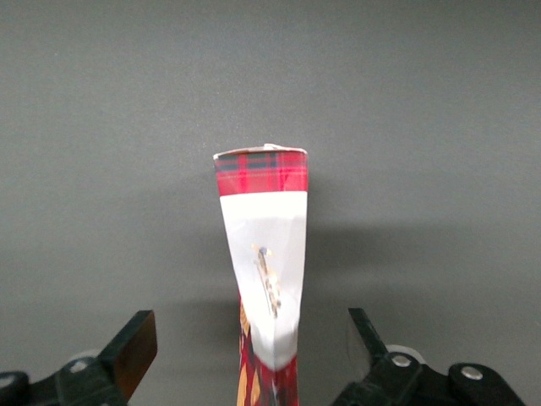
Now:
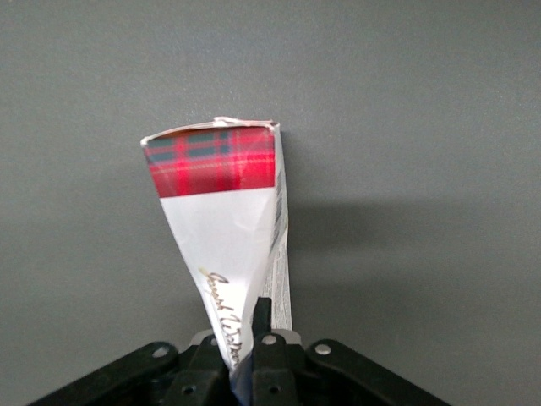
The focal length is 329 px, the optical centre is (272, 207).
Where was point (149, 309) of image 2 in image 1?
[163, 316]
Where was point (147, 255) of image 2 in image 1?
[162, 267]
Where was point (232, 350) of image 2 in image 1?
moved
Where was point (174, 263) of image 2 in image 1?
[186, 275]
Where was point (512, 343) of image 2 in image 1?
[490, 349]
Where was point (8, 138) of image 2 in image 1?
[47, 166]
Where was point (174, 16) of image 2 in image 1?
[190, 65]
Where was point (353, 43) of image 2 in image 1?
[341, 86]
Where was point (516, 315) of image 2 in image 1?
[492, 323]
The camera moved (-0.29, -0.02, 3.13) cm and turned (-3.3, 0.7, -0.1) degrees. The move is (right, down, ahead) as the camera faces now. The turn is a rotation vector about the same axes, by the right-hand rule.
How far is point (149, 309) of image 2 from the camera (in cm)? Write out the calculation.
In image 1: (163, 316)
Lens distortion: small
Without the rotation = (163, 316) rotated by (3.3, -0.7, 0.1) degrees = (160, 296)
Shift in y = 296 - 309 = -13 px
Pixels from centre = 296 - 207 = 89 px
Depth = (focal length · move down - pixels from centre · move ahead) / shift = (329 · (-0.02) - 89 · 3.13) / (-13) = (-6.58 - 278.57) / (-13) = -285.15 / (-13) = 21.9 cm
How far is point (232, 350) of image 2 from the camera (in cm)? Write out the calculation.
In image 1: it moved, so can't triangulate
Depth by eye ≈ 10.8 cm
